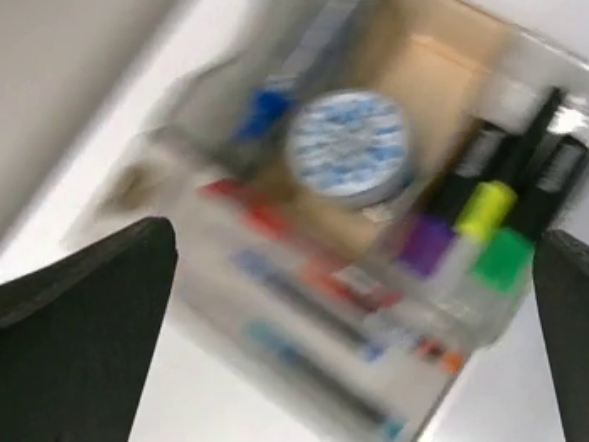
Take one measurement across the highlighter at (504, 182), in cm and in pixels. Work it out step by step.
Actual size ≈ 11.1 cm
Edges: (466, 237), (565, 96)
Size in the image = √((565 - 466)² + (237 - 96)²) = 172 px
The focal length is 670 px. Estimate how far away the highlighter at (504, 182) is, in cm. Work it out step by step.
Distance = focal length · actual size / size in the image = 670 · 11.1 / 172 = 43.2 cm
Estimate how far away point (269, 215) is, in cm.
44.0
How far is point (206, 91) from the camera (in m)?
0.42
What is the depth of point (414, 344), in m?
0.40
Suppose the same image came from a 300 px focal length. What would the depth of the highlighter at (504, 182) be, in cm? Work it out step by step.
Distance = focal length · actual size / size in the image = 300 · 11.1 / 172 = 19.4 cm
